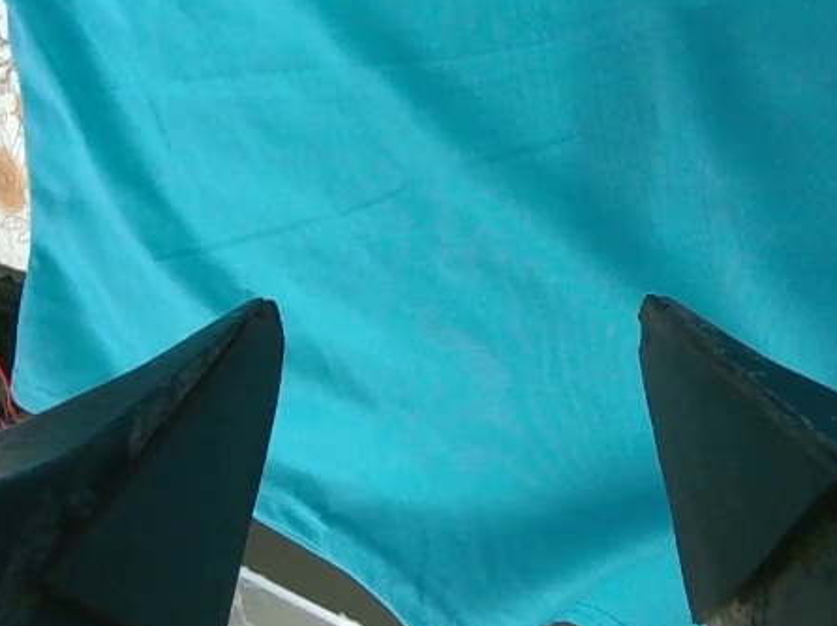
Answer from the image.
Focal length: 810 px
fingertip-to-cloth near (x=486, y=27) lateral offset - Right: 0.009 m
fingertips to the cloth near (x=486, y=27) along approach axis - 0.146 m
